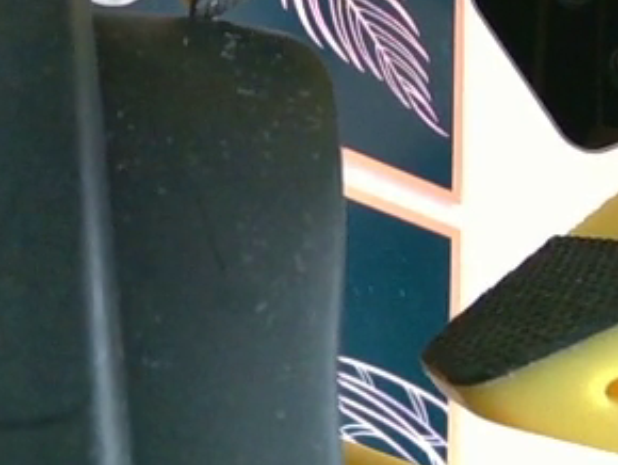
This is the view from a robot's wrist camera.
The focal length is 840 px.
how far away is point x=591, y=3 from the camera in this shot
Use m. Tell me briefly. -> The distance between the lens and point x=591, y=3 is 0.159 m.
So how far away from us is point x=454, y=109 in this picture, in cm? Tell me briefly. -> Point x=454, y=109 appears at a camera distance of 75.6 cm.
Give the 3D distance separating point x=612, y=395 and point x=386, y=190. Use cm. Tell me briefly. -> distance from point x=612, y=395 to point x=386, y=190 is roughly 61.4 cm
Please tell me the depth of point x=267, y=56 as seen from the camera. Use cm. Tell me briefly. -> The range from the camera to point x=267, y=56 is 6.0 cm.
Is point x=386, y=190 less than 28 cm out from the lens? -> No
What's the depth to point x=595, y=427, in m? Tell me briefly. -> In this image, the depth of point x=595, y=427 is roughly 0.066 m.
